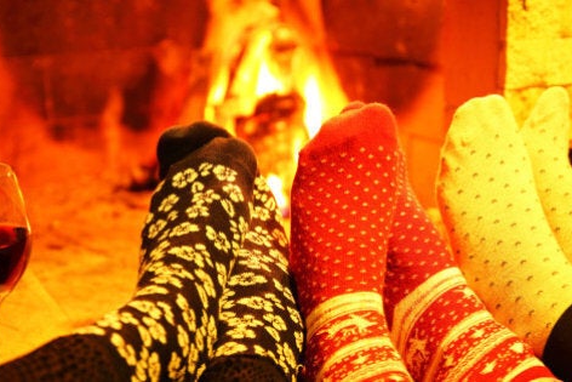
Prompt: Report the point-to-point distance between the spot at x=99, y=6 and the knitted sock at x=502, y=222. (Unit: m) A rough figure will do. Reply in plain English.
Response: Close to 0.7 metres.

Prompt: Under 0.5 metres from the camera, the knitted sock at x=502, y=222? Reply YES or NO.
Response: NO.

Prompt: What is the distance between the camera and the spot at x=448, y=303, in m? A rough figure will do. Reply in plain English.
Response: Looks like 1.1 metres.

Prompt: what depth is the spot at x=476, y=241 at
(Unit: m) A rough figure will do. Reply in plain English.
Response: Close to 1.2 metres.

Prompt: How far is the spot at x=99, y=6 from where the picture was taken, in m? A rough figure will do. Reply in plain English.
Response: The camera is 1.7 metres from the spot at x=99, y=6.

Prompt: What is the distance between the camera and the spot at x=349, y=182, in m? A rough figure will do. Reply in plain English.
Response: Close to 1.2 metres.

